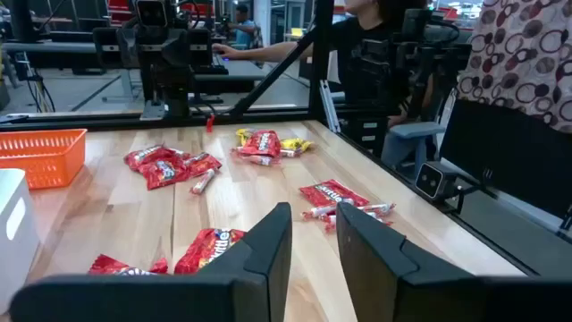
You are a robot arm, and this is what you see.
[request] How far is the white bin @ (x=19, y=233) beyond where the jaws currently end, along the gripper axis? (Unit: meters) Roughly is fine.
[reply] 0.13
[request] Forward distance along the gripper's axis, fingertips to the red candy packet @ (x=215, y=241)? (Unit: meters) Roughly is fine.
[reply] 0.18
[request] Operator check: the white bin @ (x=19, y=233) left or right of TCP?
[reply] left
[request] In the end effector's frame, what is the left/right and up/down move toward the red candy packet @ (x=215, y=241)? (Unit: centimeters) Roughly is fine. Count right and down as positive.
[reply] (-9, 14)
